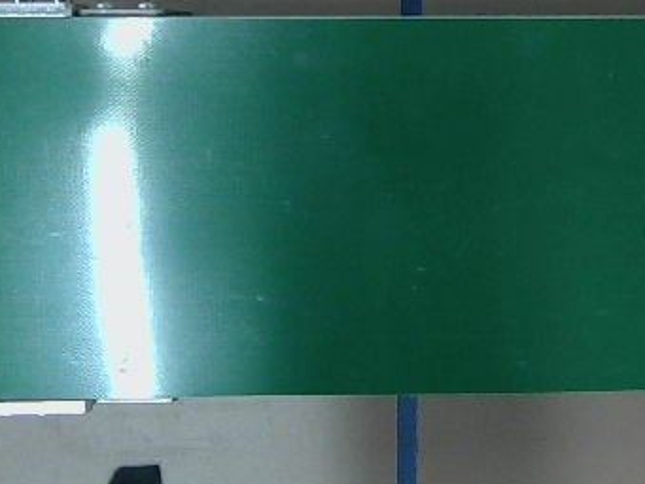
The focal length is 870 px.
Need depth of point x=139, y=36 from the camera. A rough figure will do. 13 in
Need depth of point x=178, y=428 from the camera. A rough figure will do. 17 in
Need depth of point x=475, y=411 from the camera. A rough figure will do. 17 in
